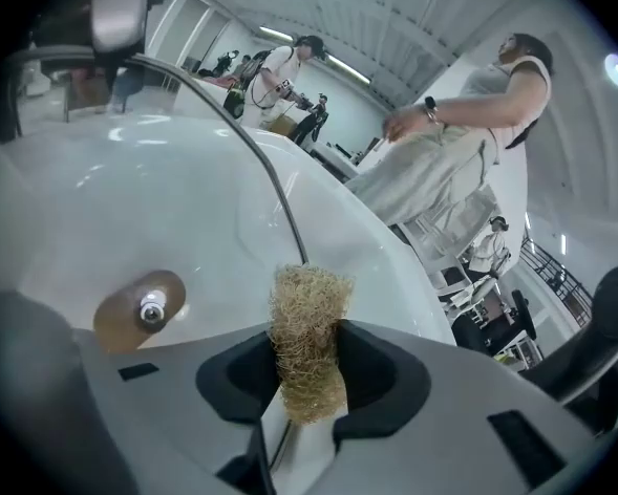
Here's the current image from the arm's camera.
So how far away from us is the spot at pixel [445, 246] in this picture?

689 mm

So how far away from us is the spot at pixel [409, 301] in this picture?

169 mm

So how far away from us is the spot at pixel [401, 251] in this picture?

276 mm

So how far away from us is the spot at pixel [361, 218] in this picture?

261 mm

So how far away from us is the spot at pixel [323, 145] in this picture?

725 mm

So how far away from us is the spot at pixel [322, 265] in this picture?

268 mm

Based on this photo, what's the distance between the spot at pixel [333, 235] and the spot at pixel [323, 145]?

688 mm

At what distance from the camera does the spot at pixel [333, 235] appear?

261 mm

